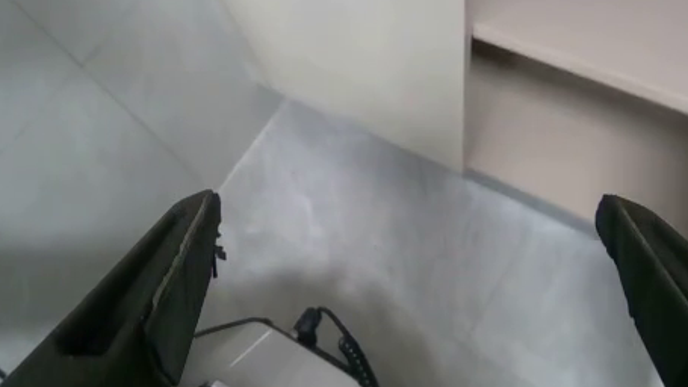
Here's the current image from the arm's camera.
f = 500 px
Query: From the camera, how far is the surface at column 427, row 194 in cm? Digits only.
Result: 91.5
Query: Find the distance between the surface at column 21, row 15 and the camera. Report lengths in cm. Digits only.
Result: 56.7
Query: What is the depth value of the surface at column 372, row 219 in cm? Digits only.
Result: 93.2
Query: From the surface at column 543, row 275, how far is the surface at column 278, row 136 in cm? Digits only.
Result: 57.6
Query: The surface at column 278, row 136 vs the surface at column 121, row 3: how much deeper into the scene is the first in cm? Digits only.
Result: 38.7
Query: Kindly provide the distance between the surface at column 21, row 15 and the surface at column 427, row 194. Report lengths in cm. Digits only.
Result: 63.7
